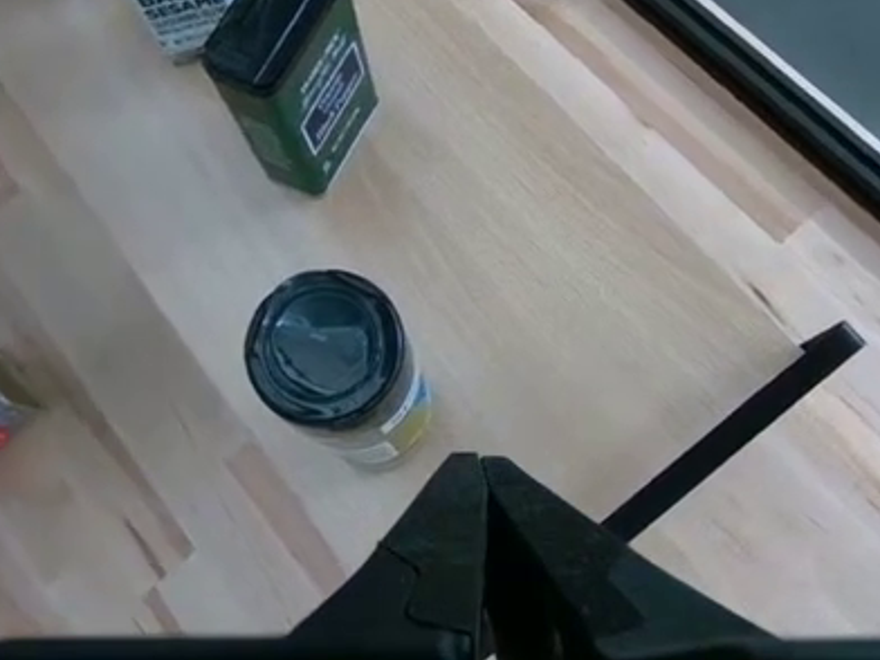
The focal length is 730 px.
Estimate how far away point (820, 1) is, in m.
1.348
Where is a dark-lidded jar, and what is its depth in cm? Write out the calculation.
Pixel: (333, 367)
Endpoints: (291, 421), (397, 315)
Size in the image = √((397 − 291)² + (421 − 315)²) = 150 px
Actual size ≈ 4.1 cm
Distance from the camera = focal length × actual size ÷ size in the image = 730 × 4.1 ÷ 150 = 20.0 cm
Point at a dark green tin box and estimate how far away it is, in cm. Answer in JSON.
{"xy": [288, 63], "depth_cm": 24.9}
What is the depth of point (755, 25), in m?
1.349
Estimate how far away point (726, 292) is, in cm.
29.3
